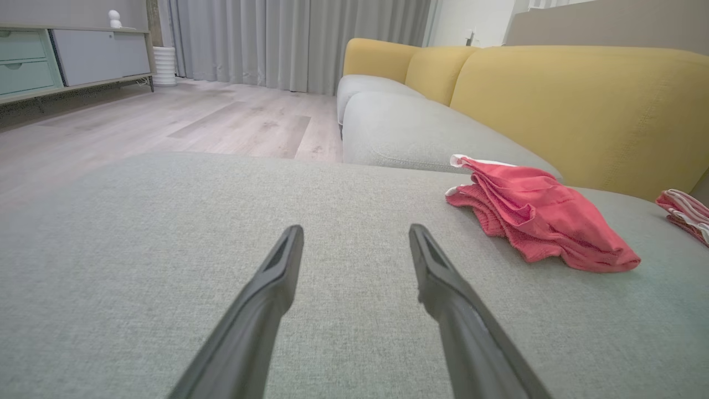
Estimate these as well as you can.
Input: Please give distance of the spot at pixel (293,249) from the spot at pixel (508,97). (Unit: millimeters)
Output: about 1262 millimeters
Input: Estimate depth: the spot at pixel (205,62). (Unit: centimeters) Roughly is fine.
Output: about 325 centimeters
